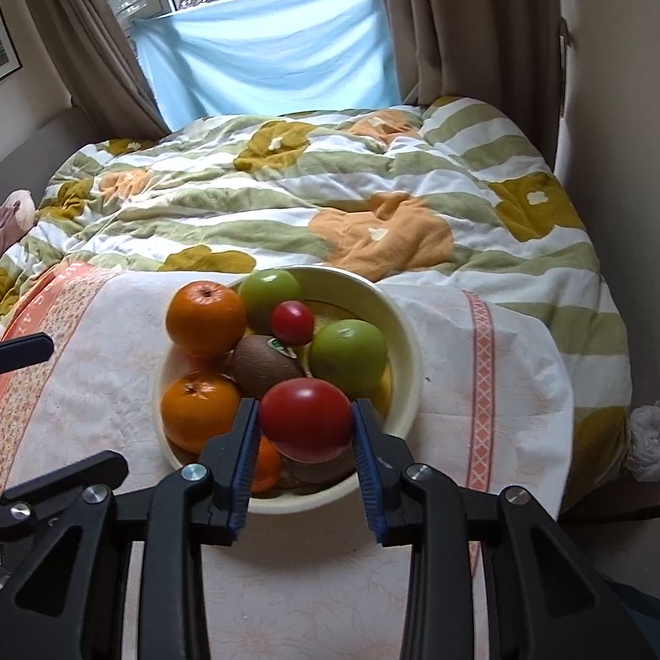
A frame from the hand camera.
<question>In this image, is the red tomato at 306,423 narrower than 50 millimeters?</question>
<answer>Yes.</answer>
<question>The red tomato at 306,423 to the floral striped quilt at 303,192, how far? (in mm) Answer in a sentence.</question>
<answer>The distance from the red tomato at 306,423 to the floral striped quilt at 303,192 is 703 millimeters.</answer>
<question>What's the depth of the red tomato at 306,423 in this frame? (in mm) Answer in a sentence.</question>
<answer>The red tomato at 306,423 sits 102 millimeters from the camera.</answer>
